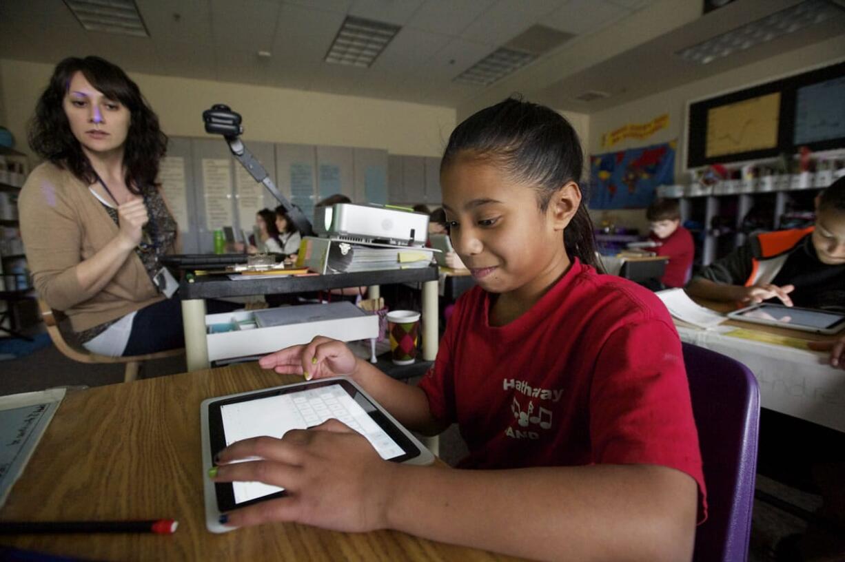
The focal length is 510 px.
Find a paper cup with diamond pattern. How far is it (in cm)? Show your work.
Position in the image: (403, 335)
Edges: (403, 310), (404, 363)
Size in pixels = √((404 − 403)² + (363 − 310)²) = 53 px
True size ≈ 10.6 cm
Depth = focal length × true size ÷ size in pixels = 510 × 10.6 ÷ 53 = 102.0 cm
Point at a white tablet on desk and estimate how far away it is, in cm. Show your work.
Position in the image: (292, 417)
Edges: (202, 450), (389, 413)
Size in pixels = √((389 − 202)² + (450 − 413)²) = 191 px
True size ≈ 21.3 cm
Depth = focal length × true size ÷ size in pixels = 510 × 21.3 ÷ 191 = 56.9 cm
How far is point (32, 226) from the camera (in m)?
1.047
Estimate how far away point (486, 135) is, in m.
0.661
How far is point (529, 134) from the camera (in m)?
0.666
